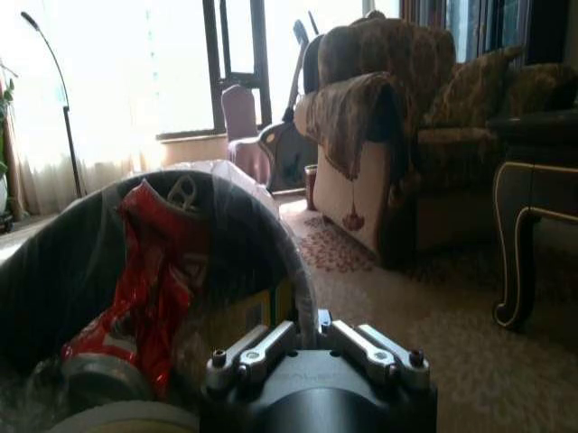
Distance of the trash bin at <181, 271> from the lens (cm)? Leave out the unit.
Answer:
24
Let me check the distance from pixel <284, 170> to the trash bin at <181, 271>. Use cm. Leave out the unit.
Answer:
274
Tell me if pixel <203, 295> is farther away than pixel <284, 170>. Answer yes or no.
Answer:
No
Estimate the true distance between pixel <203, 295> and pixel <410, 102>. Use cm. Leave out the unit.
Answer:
125
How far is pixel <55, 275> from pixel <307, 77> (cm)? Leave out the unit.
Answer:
189
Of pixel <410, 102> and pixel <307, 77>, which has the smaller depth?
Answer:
pixel <410, 102>
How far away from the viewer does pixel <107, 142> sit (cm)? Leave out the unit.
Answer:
310
